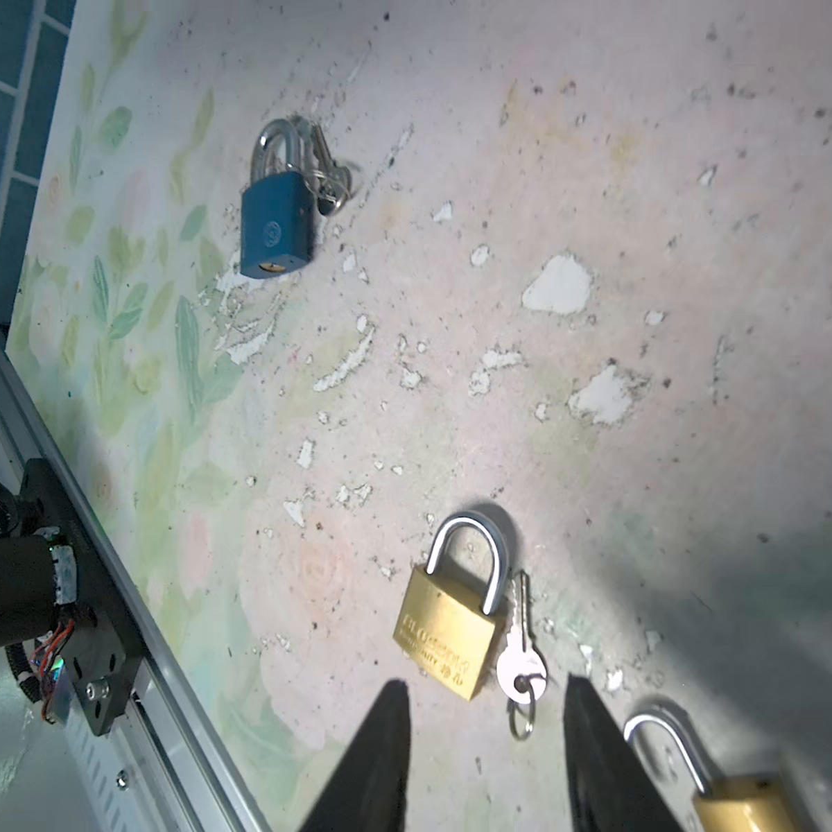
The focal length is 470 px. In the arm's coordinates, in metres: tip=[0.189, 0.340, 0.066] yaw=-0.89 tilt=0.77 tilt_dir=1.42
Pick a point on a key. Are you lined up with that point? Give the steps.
Key: at (517, 659)
Spot straight below the gripper: (573, 629)
Gap right in the picture ≈ -0.018 m
Gap up in the picture ≈ -0.011 m
Picture right, in the arm's axes = (cos(yaw), sin(yaw)) = (cos(-0.89), sin(-0.89)) = (0.629, -0.777)
Picture up, in the arm's axes = (-sin(yaw), cos(yaw)) = (0.777, 0.629)
Move = gap right * picture right + gap up * picture up = -0.018 * (0.629, -0.777) + (-0.011) * (0.777, 0.629) = (-0.020, 0.007) m
Goal = tip + move = (0.189, 0.340) + (-0.020, 0.007) = (0.169, 0.347) m
Length of the move = sqrt((-0.020)^2 + 0.007^2) = 0.021 m
Lined up (within 0.02 m)? 0.021 >= 0.02, so no
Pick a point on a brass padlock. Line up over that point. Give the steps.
Brass padlock: at (451, 626)
Spot straight below the gripper: (573, 629)
Gap right in the picture ≈ -0.037 m
Gap up in the picture ≈ -0.003 m
Picture right, in the arm's axes = (cos(yaw), sin(yaw)) = (cos(-0.89), sin(-0.89)) = (0.629, -0.777)
Picture up, in the arm's axes = (-sin(yaw), cos(yaw)) = (0.777, 0.629)
Move = gap right * picture right + gap up * picture up = -0.037 * (0.629, -0.777) + (-0.003) * (0.777, 0.629) = (-0.026, 0.027) m
Goal = tip + move = (0.189, 0.340) + (-0.026, 0.027) = (0.163, 0.367) m
Length of the move = sqrt((-0.026)^2 + 0.027^2) = 0.037 m
Lined up before moving (within 0.02 m)? 0.037 >= 0.02, so no
